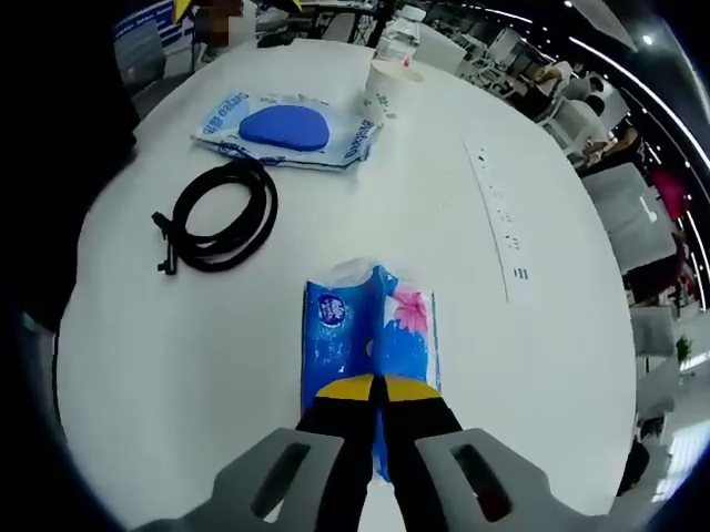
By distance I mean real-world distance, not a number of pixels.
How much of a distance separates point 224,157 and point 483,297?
0.315 meters

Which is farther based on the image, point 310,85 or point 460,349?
point 310,85

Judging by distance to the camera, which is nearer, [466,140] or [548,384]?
[548,384]

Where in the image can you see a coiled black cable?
[215, 216]

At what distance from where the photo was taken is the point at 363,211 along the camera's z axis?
0.718ft

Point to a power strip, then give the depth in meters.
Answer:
(501,222), 0.280 meters

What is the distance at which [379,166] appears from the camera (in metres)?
0.249

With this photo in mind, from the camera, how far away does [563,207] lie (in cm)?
39.2

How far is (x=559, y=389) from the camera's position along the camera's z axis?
210mm

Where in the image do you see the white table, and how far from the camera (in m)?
[555,365], 0.221 m

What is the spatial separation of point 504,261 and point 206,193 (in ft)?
1.095

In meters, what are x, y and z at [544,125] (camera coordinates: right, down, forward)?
(1.867, -1.619, 1.713)

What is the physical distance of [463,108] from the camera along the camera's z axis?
0.415 metres

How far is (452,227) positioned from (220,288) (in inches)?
9.13

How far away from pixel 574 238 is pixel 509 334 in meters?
0.333

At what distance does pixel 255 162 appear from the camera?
0.191 meters

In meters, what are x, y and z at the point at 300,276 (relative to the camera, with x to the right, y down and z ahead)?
(-0.059, 0.004, 0.179)

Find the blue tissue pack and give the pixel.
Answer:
(371, 338)

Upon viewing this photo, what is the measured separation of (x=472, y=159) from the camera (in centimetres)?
32.0

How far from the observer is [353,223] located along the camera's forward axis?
21.0cm

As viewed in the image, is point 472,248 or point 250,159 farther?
point 472,248
